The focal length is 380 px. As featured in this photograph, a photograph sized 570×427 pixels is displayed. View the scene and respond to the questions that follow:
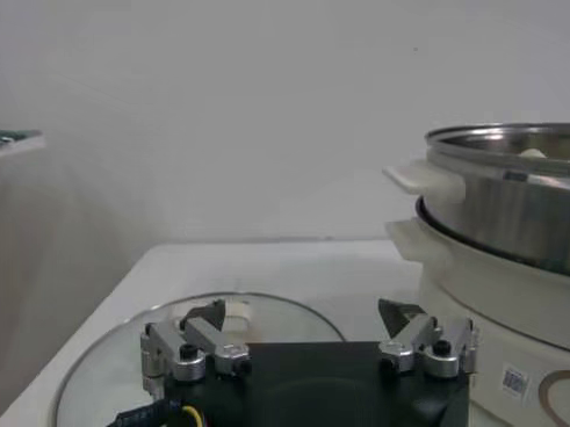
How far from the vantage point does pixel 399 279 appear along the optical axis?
0.560 m

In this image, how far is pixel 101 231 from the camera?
711mm

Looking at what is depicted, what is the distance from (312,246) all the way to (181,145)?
28.9 cm

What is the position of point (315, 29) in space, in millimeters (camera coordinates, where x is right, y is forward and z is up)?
(47, 597, 287)

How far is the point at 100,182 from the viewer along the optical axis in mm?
682

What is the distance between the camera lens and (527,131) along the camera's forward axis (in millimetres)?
438

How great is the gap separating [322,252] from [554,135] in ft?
1.202

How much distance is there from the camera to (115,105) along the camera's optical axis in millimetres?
639

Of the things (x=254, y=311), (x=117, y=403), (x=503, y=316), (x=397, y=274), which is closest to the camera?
(x=503, y=316)

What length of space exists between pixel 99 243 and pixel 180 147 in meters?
0.248

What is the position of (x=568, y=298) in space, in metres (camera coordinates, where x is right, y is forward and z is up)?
(0.183, 0.244, -0.055)

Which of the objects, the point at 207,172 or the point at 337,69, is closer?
the point at 337,69

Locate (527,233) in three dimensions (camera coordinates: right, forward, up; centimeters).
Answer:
(16.2, 25.3, -1.3)

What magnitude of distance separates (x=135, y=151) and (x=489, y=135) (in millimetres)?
545

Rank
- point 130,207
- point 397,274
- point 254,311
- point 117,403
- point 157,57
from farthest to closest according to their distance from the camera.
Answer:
point 130,207 → point 157,57 → point 397,274 → point 254,311 → point 117,403

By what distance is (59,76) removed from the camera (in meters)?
0.626

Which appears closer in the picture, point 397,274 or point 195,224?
point 397,274

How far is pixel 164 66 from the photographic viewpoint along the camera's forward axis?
2.031ft

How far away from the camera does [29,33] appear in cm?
60.6

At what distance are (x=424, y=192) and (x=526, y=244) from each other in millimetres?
79

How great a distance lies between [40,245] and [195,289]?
39.0 centimetres

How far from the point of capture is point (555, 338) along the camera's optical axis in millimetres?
258

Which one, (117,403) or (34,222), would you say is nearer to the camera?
(117,403)
